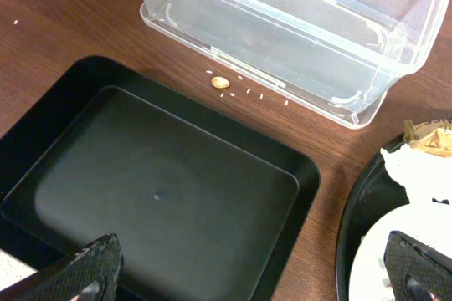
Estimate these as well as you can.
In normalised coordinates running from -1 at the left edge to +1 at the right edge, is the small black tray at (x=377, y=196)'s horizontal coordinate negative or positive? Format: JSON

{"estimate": "positive"}

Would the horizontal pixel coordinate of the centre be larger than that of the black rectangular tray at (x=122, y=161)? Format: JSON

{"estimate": "yes"}

